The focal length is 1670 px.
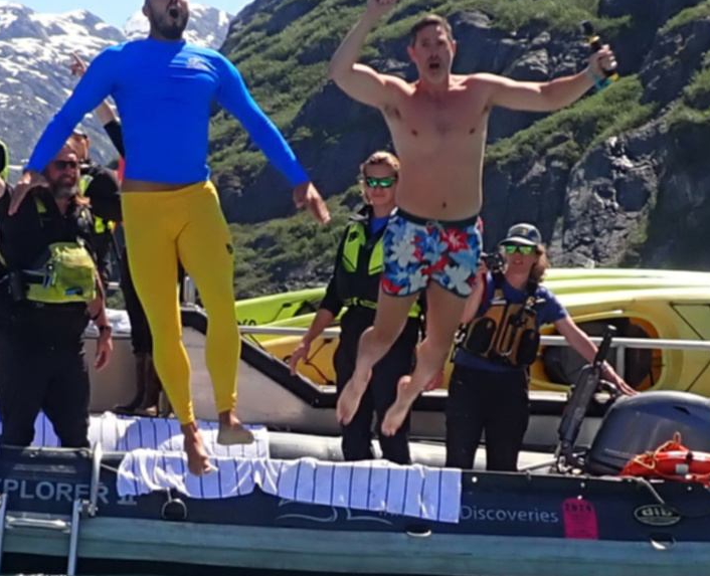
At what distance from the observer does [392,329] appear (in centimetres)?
878

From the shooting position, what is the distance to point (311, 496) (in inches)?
379

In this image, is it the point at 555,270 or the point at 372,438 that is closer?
the point at 372,438

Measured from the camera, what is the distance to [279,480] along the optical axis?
9642 millimetres

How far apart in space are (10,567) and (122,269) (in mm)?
2406

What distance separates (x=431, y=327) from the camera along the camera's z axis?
871cm

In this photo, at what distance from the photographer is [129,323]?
1194 cm

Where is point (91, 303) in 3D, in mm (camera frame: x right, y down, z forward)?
(-1533, 88, 9688)

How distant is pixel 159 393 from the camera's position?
38.5 ft

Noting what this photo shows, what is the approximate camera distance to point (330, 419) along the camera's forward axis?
1251 centimetres

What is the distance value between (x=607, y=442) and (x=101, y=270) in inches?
141

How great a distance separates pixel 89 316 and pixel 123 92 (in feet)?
5.53

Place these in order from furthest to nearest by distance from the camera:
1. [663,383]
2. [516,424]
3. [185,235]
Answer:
[663,383], [516,424], [185,235]

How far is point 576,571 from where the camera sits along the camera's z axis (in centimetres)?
951

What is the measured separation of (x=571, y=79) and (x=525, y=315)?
233 centimetres

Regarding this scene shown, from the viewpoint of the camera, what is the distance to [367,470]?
382 inches

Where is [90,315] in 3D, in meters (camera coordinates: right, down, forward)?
(-1.55, 0.16, 9.76)

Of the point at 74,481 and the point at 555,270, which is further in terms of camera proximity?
the point at 555,270

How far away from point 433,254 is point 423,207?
0.81 ft

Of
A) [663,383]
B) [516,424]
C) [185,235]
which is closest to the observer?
[185,235]

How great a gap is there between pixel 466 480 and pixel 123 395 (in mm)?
3788

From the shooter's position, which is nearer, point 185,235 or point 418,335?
point 185,235

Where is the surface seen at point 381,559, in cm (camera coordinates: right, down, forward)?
(15, 156, 952)
